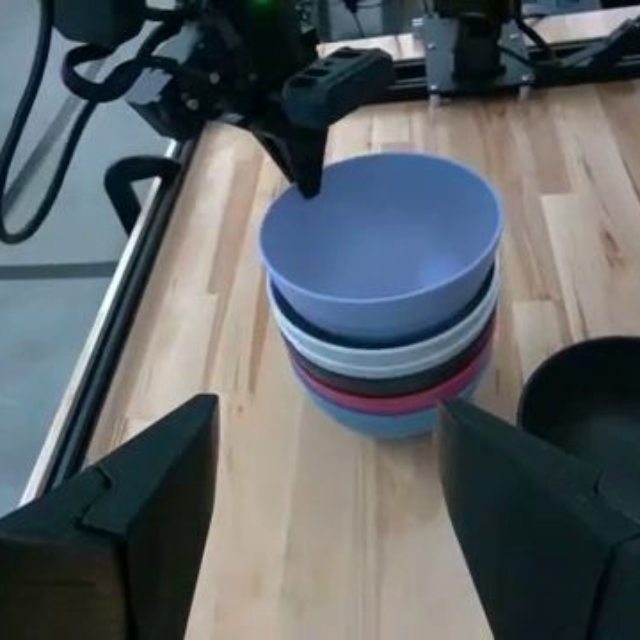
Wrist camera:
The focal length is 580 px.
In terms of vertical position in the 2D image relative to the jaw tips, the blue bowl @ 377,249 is further up.
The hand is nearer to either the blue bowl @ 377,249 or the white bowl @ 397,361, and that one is the white bowl.
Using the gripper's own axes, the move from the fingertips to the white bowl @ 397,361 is 5 cm right, 8 cm down and 21 cm forward.
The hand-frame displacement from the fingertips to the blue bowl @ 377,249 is 6 cm right, 4 cm down and 32 cm forward.
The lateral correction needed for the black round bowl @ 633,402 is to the right.
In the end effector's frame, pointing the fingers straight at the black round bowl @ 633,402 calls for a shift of 23 cm right and 13 cm down.
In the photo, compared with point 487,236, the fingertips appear lower.
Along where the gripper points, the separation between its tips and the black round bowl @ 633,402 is 26 cm.
